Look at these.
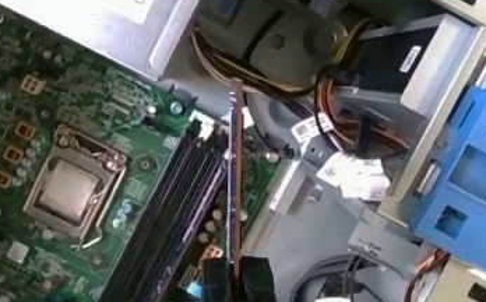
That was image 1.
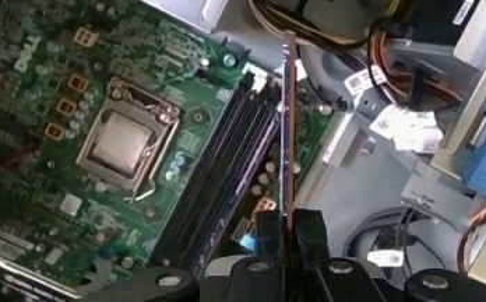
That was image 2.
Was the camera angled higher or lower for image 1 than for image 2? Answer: higher
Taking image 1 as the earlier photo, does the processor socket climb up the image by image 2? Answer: yes
